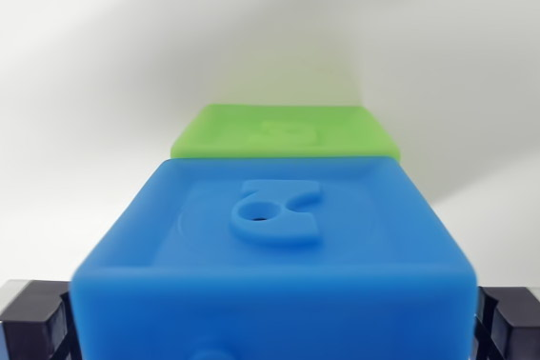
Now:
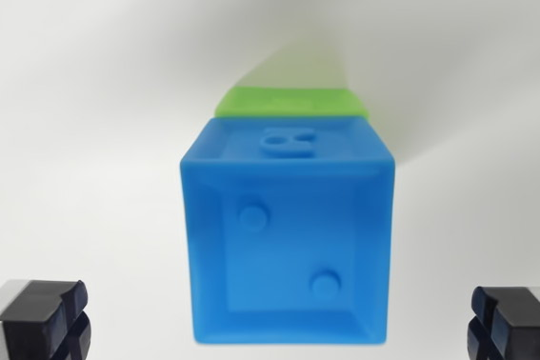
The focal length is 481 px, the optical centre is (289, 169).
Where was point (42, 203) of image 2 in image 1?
out of view
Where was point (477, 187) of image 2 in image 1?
[531, 234]
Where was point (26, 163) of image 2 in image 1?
out of view
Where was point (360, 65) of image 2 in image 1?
[378, 75]
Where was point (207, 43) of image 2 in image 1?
[170, 45]
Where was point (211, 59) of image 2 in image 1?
[177, 67]
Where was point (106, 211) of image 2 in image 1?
[41, 267]
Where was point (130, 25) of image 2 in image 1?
[63, 21]
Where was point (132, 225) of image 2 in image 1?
hidden
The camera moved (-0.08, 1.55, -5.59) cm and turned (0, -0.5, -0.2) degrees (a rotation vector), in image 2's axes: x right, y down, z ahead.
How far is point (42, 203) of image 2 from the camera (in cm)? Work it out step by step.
In image 1: out of view, so can't triangulate
Estimated depth ≈ 23.6 cm
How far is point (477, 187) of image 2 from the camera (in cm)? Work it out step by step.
In image 1: (531, 234)
Lens distortion: small
Corrected for the turn = (531, 234) rotated by (0, 0.5, 0.2) degrees = (536, 235)
Parallax in x = 536 - 477 = 59 px
Pixels from centre = 536 - 289 = 247 px
Depth = (focal length × move right - pixels from centre × move ahead) / parallax = (481 × (-0.08) - 247 × (-5.59)) / 59 = (-38.48 - (-1380.73)) / 59 = 1342.25 / 59 = 22.8 cm
